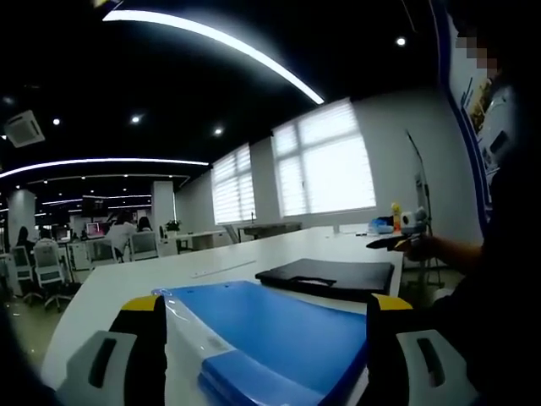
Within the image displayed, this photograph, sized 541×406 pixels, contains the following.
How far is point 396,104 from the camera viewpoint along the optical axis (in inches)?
67.38

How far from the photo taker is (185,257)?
94.4 cm

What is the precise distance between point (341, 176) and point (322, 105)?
4.296ft

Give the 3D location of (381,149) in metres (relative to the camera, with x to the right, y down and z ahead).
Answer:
(1.590, -0.922, 2.015)

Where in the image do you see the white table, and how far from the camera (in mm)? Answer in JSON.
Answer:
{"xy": [126, 283], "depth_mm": 451}

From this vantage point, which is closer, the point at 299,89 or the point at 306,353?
the point at 306,353

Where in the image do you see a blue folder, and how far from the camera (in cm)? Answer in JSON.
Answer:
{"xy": [270, 334], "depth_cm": 17.2}

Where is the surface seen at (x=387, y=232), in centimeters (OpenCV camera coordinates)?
(81.0, 11.6, 101.5)

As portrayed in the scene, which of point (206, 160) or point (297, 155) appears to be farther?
point (206, 160)

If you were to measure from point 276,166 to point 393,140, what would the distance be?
2137 mm

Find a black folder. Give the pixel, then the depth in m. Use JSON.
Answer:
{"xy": [330, 276], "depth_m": 0.398}

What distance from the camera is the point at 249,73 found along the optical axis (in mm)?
1985

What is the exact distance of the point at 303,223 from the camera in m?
3.014

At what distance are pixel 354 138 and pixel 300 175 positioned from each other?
3.713 ft

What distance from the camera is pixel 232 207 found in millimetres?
4370

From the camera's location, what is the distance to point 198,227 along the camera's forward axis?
578.1 centimetres

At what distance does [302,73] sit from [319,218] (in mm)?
2319

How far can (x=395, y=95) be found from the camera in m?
1.680

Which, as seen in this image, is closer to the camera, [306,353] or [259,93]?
[306,353]

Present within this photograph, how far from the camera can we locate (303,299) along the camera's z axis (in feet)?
1.158
